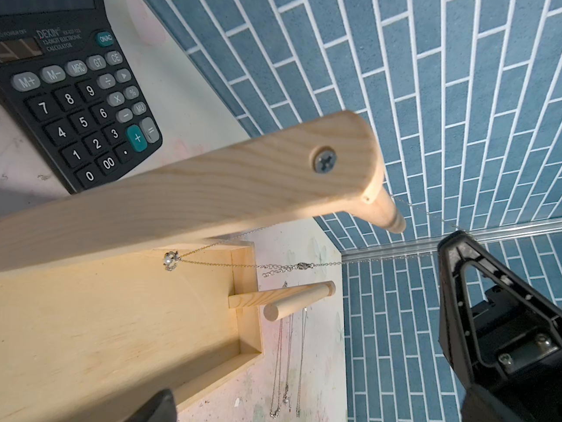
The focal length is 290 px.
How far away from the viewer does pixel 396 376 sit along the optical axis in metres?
0.797

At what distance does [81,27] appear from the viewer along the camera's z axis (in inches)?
10.71

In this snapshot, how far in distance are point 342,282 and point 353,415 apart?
1.216ft

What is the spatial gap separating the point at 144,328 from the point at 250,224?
25.4 cm

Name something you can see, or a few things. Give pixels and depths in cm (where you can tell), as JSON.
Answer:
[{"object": "calculator", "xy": [70, 94], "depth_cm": 25.6}, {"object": "necklace", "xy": [171, 260]}]

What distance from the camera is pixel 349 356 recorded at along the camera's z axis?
87.9 centimetres

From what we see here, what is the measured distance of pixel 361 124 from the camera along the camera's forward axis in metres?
0.075

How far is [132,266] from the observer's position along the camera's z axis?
29.5 cm

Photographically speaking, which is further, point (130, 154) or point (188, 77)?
point (188, 77)

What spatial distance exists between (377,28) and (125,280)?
39.6 cm

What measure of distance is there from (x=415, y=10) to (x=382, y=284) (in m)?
0.749

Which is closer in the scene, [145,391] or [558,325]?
[558,325]

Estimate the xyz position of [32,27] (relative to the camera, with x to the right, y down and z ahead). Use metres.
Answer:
(-0.171, -0.121, 0.238)

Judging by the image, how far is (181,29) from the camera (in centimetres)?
40.7

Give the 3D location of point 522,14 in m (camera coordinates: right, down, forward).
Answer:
(0.302, -0.230, 0.339)

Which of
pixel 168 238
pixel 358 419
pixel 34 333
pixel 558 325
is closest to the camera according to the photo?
pixel 168 238

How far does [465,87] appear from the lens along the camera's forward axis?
44.0 centimetres

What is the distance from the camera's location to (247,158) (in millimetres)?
89
